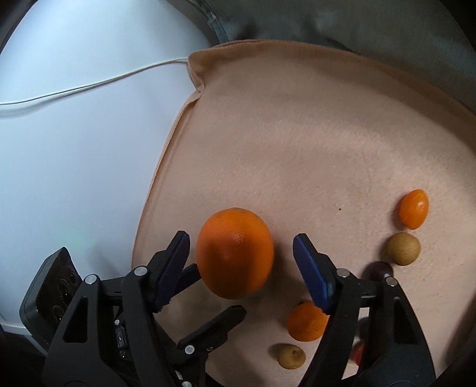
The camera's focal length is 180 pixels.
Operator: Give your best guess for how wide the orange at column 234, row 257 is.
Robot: Best guess: 5.9 cm.
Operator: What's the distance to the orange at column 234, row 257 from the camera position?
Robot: Maybe 11.8 cm.
